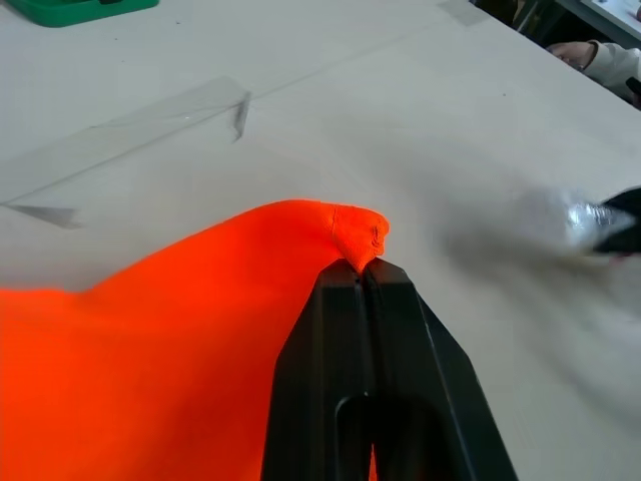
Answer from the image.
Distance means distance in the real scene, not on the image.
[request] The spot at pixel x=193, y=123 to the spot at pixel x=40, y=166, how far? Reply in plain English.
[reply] The real-world distance between the spot at pixel x=193, y=123 and the spot at pixel x=40, y=166 is approximately 0.092 meters.
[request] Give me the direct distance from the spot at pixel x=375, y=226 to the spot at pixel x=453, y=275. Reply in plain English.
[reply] A straight line from the spot at pixel x=375, y=226 to the spot at pixel x=453, y=275 would be 0.167 meters long.
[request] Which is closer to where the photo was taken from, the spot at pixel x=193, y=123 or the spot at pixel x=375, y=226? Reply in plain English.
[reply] Of the spot at pixel x=193, y=123 and the spot at pixel x=375, y=226, the camera is closer to the spot at pixel x=375, y=226.
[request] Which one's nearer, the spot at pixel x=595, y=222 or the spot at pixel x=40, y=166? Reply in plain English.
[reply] The nearer to the camera, of the spot at pixel x=595, y=222 and the spot at pixel x=40, y=166, is the spot at pixel x=40, y=166.
